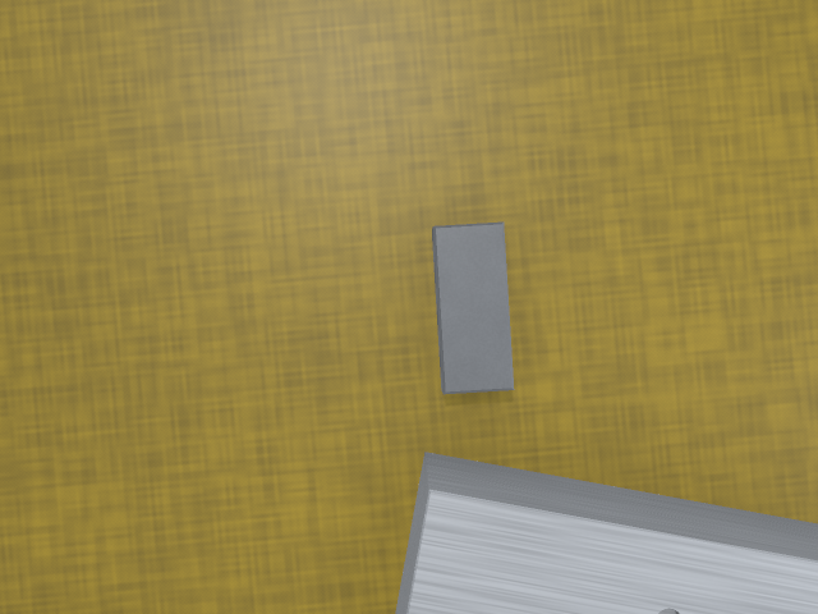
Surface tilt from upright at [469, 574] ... 90 degrees
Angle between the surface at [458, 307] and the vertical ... 90 degrees
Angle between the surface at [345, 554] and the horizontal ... 0 degrees
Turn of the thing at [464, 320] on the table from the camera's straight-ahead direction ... 4 degrees
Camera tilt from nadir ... 0 degrees
